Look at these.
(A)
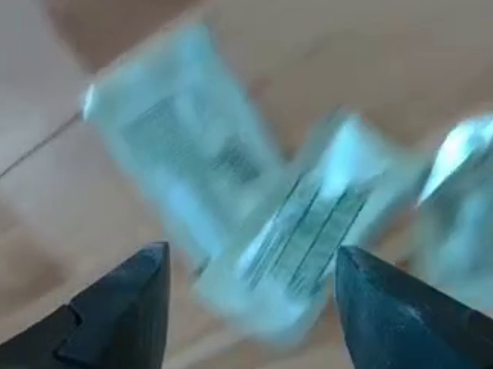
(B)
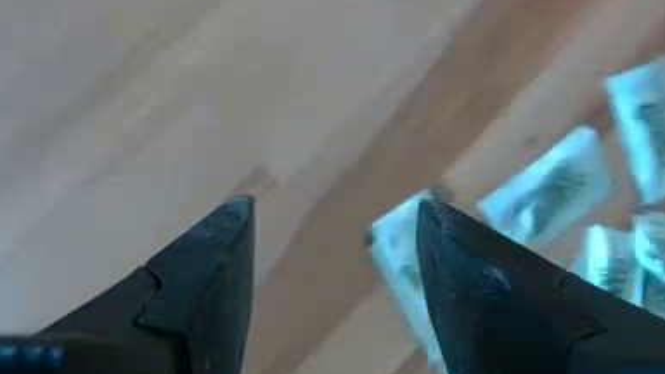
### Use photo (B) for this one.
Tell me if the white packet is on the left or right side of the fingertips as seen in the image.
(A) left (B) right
B

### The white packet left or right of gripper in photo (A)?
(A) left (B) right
A

